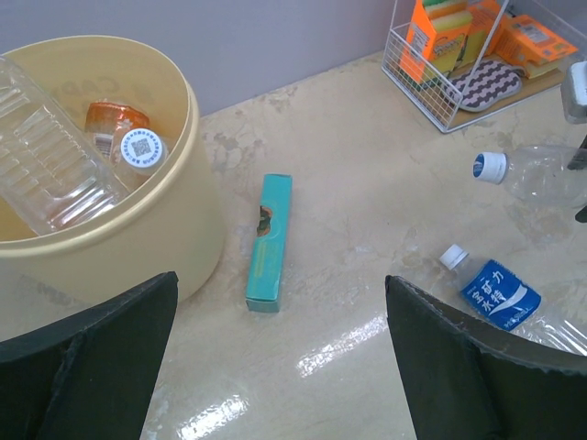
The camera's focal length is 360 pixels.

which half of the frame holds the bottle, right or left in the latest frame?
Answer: right
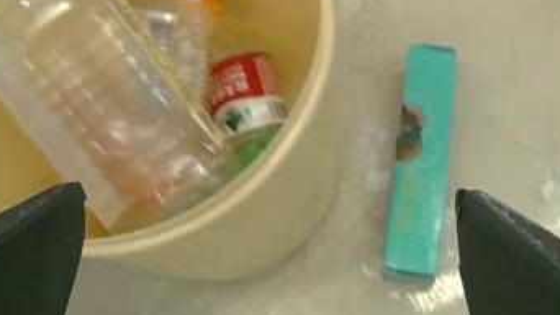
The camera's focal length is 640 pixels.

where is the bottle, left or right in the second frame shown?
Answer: left
